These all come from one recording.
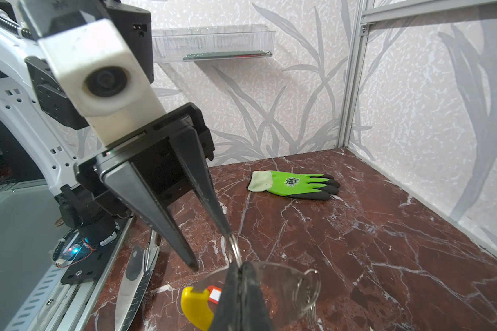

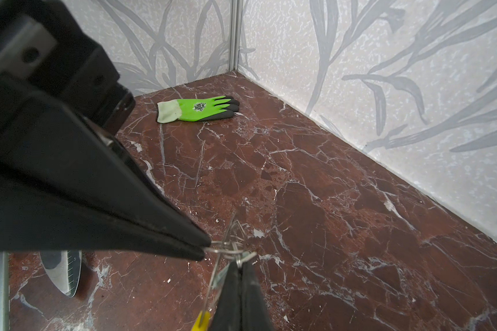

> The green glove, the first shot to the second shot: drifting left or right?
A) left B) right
A)
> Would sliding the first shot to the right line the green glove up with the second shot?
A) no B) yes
A)
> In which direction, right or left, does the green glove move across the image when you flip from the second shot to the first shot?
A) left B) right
B)
